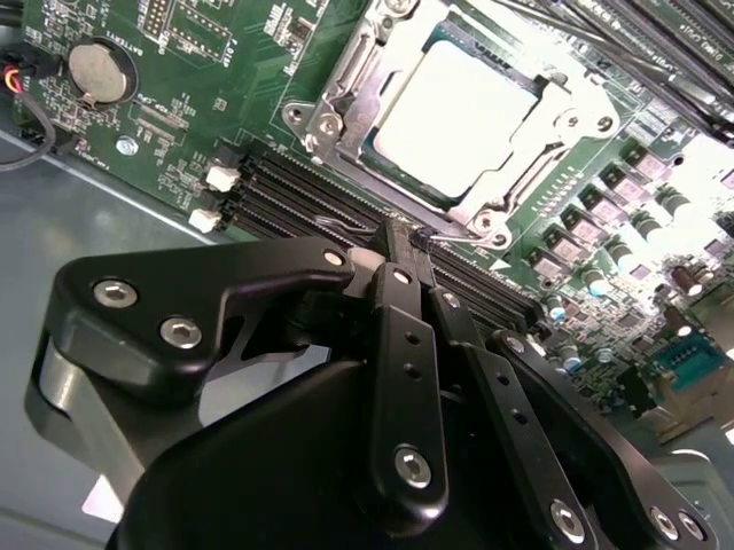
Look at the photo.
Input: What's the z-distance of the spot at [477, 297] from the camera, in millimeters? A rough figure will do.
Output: Roughly 201 mm.
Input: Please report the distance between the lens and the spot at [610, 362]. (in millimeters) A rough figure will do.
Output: Somewhere near 218 mm.
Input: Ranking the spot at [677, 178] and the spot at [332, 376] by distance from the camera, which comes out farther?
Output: The spot at [677, 178].
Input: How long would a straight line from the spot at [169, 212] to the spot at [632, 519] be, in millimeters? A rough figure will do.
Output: 184 mm
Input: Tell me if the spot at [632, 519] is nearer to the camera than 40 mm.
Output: No
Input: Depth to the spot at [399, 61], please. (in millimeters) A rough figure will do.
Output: Close to 145 mm.
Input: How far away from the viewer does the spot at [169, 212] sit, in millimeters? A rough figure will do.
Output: The camera is 190 mm from the spot at [169, 212].
